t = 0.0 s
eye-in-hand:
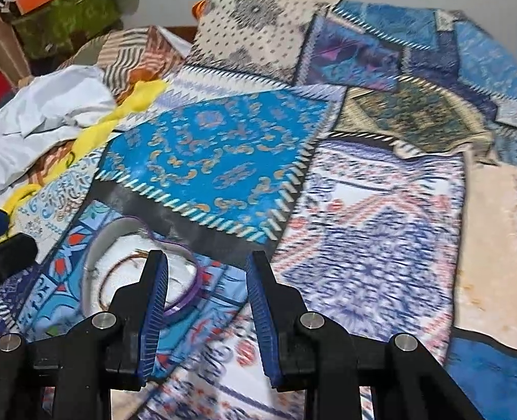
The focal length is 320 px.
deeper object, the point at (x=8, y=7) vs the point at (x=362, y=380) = point at (x=8, y=7)
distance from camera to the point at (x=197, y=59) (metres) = 0.558
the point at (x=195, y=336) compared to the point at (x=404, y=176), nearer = point at (x=195, y=336)
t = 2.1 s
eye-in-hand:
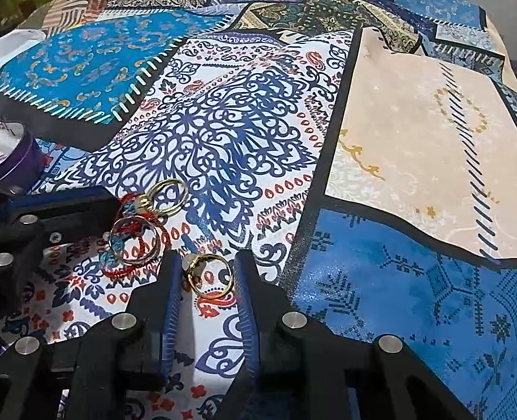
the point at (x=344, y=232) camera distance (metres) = 0.128
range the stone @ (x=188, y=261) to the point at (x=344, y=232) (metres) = 0.064
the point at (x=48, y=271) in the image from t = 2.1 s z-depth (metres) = 0.115
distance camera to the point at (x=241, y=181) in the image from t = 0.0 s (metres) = 0.312
